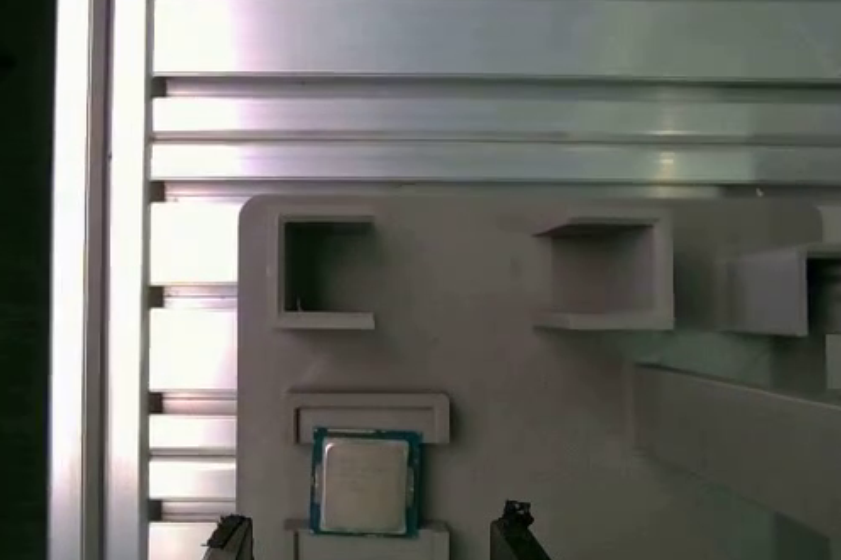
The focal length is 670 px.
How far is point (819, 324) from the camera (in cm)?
23.1
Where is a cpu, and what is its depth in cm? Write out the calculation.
Location: (367, 482)
Endpoints: (311, 480), (420, 485)
Apparent span = sqrt((420 - 311)^2 + (485 - 480)^2) = 109 px
Physical span ≈ 3.8 cm
Depth = focal length * physical span / apparent span = 670 * 3.8 / 109 = 23.4 cm
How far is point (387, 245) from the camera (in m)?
0.25
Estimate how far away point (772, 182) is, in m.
0.26
